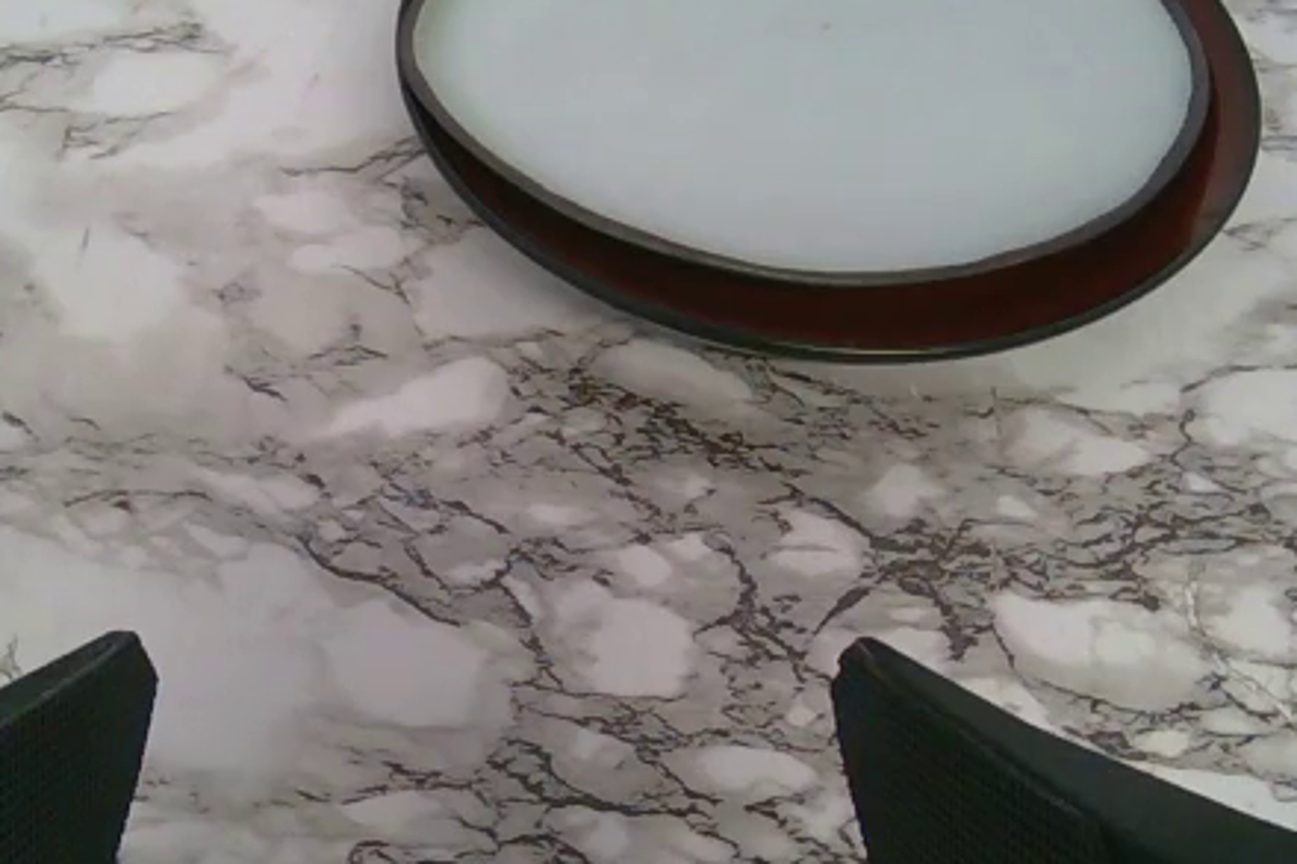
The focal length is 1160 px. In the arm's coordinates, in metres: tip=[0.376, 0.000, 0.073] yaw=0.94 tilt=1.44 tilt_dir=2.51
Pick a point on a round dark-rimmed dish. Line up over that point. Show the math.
Round dark-rimmed dish: pixel (941, 314)
Where the gripper would land: (469, 816)
Error right in the picture ≈ 0.094 m
Error up in the picture ≈ 0.093 m
Picture right, in the arm's axes = (cos(yaw), sin(yaw)) = (cos(0.94), sin(0.94)) = (0.590, 0.808)
Picture up, in the arm's axes = (-sin(yaw), cos(yaw)) = (-0.808, 0.590)
Move = error right * picture right + error up * picture up = 0.094 * (0.590, 0.808) + 0.093 * (-0.808, 0.590) = (-0.020, 0.131) m
New position = tip + move = (0.376, 0.000) + (-0.020, 0.131) = (0.356, 0.131) m
Distance to move = sqrt((-0.020)^2 + 0.131^2) = 0.133 m
Lined up already (within 0.02 m)? 0.133 >= 0.02, so no
